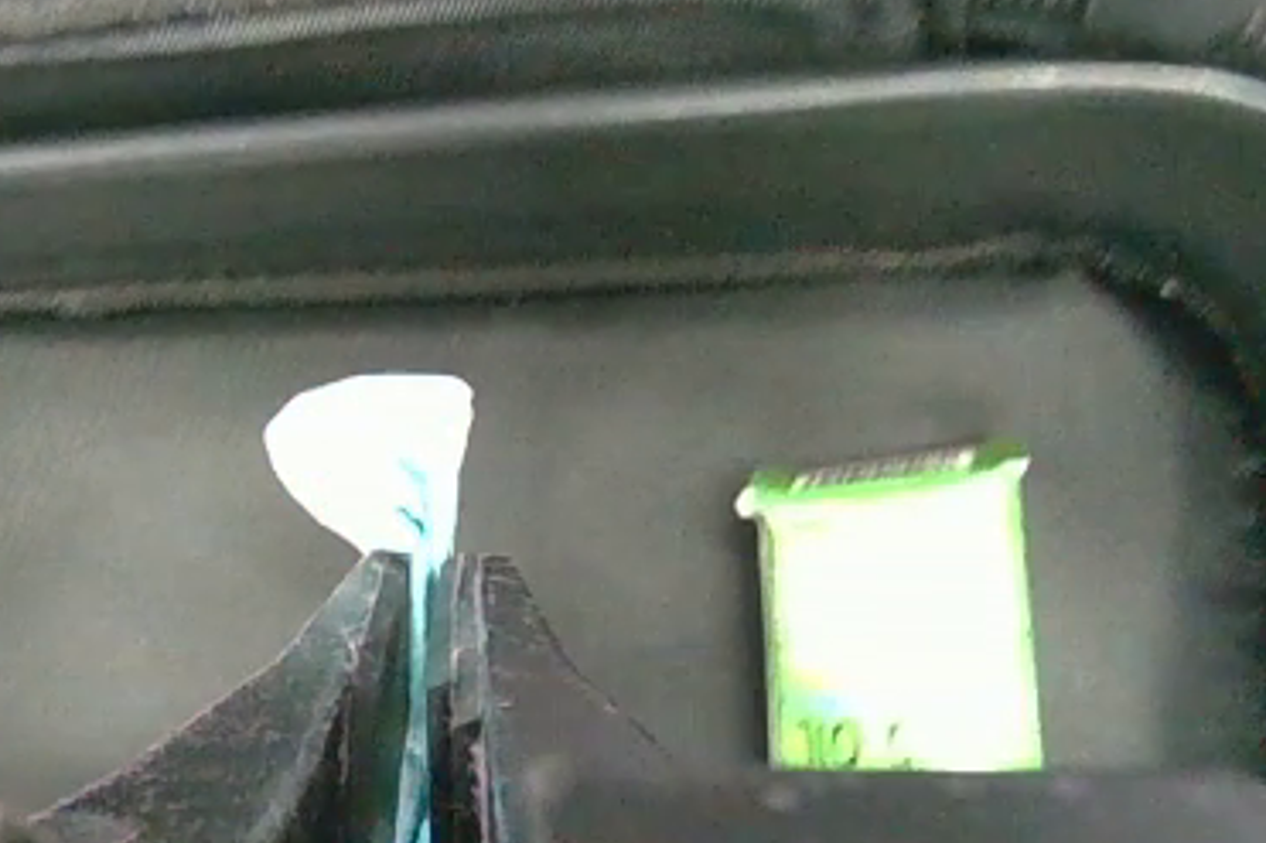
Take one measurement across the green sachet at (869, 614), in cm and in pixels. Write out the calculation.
Actual span ≈ 3.2 cm
Opposite edges: (761, 620), (1030, 607)
Span in pixels = √((1030 − 761)² + (620 − 607)²) = 269 px
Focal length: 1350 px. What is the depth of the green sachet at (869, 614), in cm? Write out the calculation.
Distance = focal length × actual span ÷ span in pixels = 1350 × 3.2 ÷ 269 = 16.1 cm
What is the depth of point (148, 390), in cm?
22.4
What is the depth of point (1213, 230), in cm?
14.4
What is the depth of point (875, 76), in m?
0.12
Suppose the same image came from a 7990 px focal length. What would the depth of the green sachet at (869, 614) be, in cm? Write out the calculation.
Distance = focal length × actual span ÷ span in pixels = 7990 × 3.2 ÷ 269 = 95.0 cm
